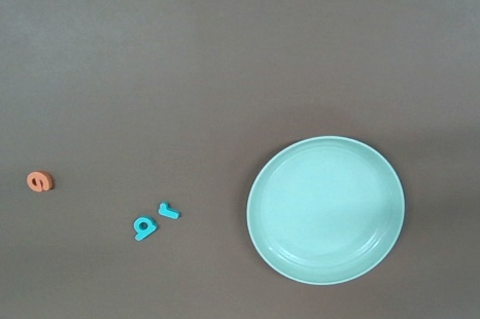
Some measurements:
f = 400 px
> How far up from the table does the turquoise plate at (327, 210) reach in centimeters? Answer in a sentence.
It stands 1.9cm high.
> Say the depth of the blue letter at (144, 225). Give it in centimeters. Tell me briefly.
About 51.8cm.
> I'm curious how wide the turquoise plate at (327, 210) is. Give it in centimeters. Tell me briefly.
Looks like 19.7cm.
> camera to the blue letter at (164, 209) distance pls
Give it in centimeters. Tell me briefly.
Depth: 50.6cm.
